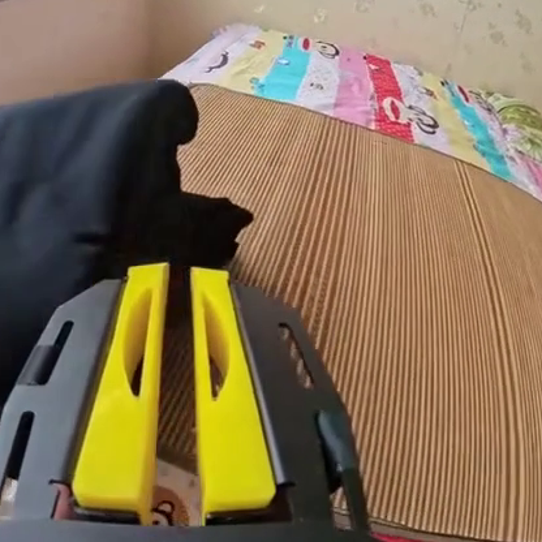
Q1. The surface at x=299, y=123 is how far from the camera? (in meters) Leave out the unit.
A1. 0.970

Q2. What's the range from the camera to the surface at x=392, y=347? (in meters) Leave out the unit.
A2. 0.546

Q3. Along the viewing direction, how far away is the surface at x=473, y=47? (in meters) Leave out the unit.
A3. 1.482

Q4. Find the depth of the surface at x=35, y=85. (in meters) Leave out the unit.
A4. 1.075

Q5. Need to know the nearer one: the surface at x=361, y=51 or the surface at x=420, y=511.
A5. surface at x=420, y=511

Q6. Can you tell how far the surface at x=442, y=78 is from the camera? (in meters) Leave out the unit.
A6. 1.607

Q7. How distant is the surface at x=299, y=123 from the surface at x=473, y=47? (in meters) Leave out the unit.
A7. 1.253

